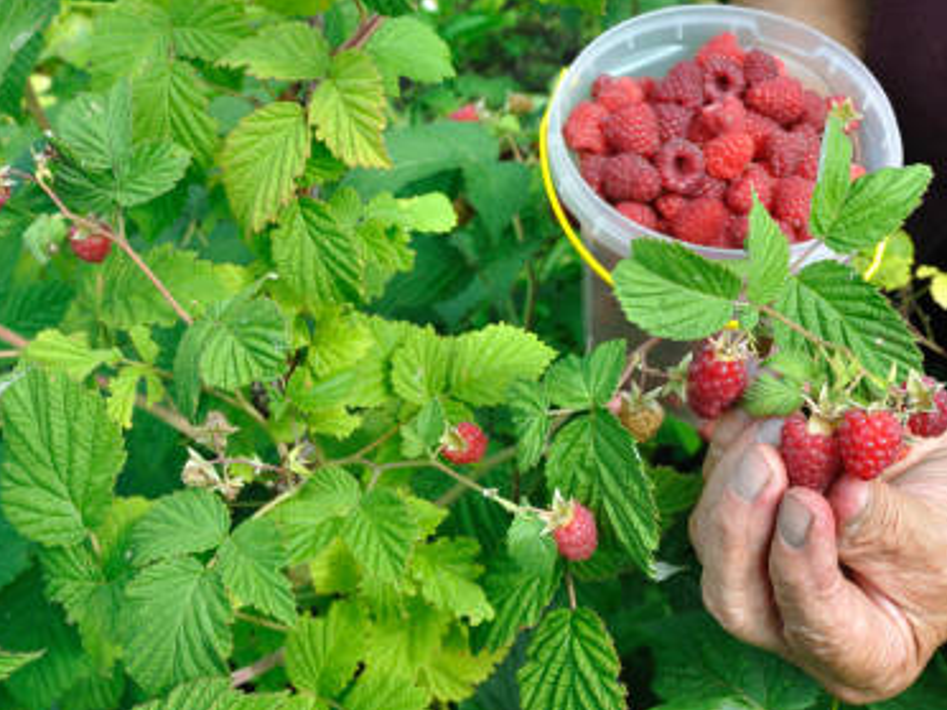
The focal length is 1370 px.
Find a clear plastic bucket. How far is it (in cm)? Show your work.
Position in the image: (655, 59)
Edges: (566, 209), (831, 39)
Size in the image = √((831 − 566)² + (209 − 39)²) = 315 px
True size ≈ 13.3 cm
Depth = focal length × true size ÷ size in the image = 1370 × 13.3 ÷ 315 = 57.8 cm
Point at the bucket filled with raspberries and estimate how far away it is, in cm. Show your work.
Position in the image: (703, 133)
Edges: (556, 187), (871, 75)
Size in the image = √((871 − 556)² + (187 − 75)²) = 334 px
True size ≈ 12.9 cm
Depth = focal length × true size ÷ size in the image = 1370 × 12.9 ÷ 334 = 52.9 cm
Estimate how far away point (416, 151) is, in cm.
50.1
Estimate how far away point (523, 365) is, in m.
0.403
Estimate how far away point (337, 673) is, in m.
0.387
